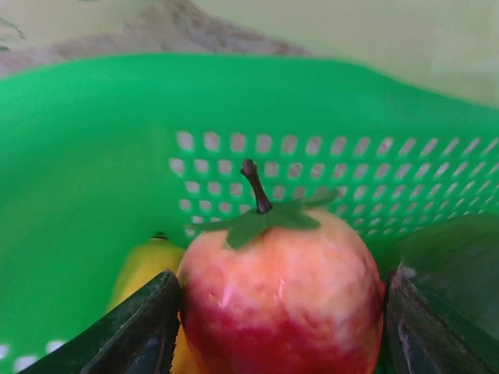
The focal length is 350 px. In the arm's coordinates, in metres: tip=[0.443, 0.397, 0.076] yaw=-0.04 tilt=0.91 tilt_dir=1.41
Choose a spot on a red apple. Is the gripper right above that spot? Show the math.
Red apple: at (280, 273)
Spot straight below the gripper: (281, 289)
Gap right in the picture ~ -0.002 m
Gap up in the picture ~ 0.002 m
Picture right, in the arm's axes = (cos(yaw), sin(yaw)) = (cos(-0.04), sin(-0.04)) = (0.999, -0.040)
Picture up, in the arm's axes = (-sin(yaw), cos(yaw)) = (0.040, 0.999)
Move = gap right * picture right + gap up * picture up = -0.002 * (0.999, -0.040) + 0.002 * (0.040, 0.999) = (-0.002, 0.002) m
Goal = tip + move = (0.443, 0.397) + (-0.002, 0.002) = (0.441, 0.399) m
Length of the move = sqrt((-0.002)**2 + 0.002**2) = 0.003 m
Lined up (within 0.02 m)? 0.003 < 0.02, so yes
